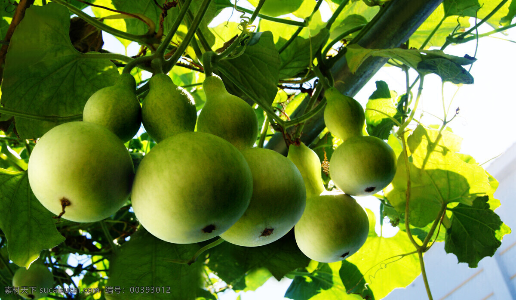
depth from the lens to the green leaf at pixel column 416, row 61 0.576 m
